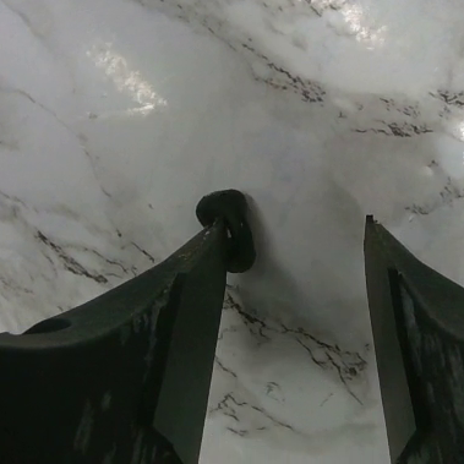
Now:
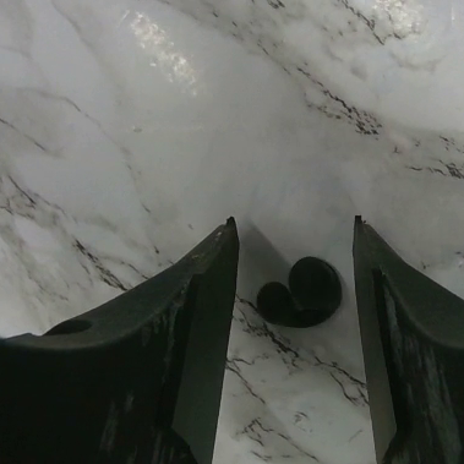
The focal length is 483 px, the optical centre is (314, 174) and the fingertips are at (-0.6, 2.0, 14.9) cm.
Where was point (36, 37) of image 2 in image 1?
out of view
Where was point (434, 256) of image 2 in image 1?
[386, 213]
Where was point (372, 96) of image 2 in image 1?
[315, 65]
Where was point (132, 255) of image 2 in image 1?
[95, 240]
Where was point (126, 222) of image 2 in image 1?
[87, 208]
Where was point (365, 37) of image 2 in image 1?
[303, 10]
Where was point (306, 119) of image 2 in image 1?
[255, 92]
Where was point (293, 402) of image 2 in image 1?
[263, 372]
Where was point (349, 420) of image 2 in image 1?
[319, 385]
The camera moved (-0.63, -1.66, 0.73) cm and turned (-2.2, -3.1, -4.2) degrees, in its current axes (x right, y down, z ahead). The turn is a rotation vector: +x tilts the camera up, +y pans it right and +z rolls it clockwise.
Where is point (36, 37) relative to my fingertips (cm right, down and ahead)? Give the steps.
In image 1: out of view, so can't triangulate
Estimated depth ~ 15.8 cm
Right of the camera = (x - centre x) * depth / focal length = (36 - 314) * 15.8 / 483 = -9.1 cm
Down from the camera = (y - centre y) * depth / focal length = (37 - 174) * 15.8 / 483 = -4.5 cm
Offset = (right, down, depth) - fingertips = (-9.1, -4.5, 15.8) - (-0.6, 2.0, 14.9) = (-8.5, -6.5, 0.9) cm
Between the fingers? no
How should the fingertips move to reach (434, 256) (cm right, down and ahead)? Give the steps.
In image 1: (386, 213)
Lens distortion: small
With the camera's turn undone = (386, 213) rotated by (2.2, 3.1, 4.2) degrees = (410, 201)
Disparity in y = 201 - 256 = -55 px
Pixels from centre = 201 - 174 = 27 px
Depth = (focal length * move down - pixels from centre * move ahead) / disparity = (483 * (-1.66) - 27 * 0.73) / (-55) = (-801.78 - 19.71) / (-55) = -821.49 / (-55) = 14.9 cm
Right of the camera = (x - centre x) * depth / focal length = (434 - 314) * 14.9 / 483 = 3.7 cm
Down from the camera = (y - centre y) * depth / focal length = (256 - 174) * 14.9 / 483 = 2.5 cm
Offset = (right, down, depth) - fingertips = (3.7, 2.5, 14.9) - (-0.6, 2.0, 14.9) = (4.3, 0.5, 0.0) cm
Between the fingers? maybe
